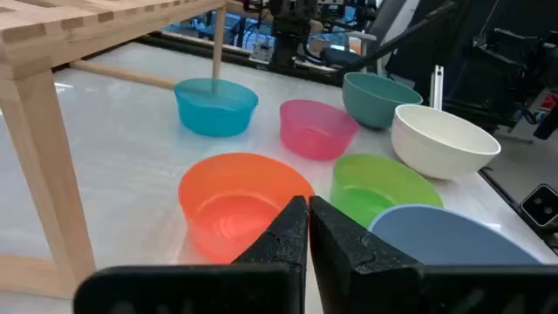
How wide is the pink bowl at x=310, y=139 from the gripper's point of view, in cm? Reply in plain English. Maybe 10.2 cm.
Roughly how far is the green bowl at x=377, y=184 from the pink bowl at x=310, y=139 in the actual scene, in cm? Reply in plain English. My estimate is 10.3 cm.
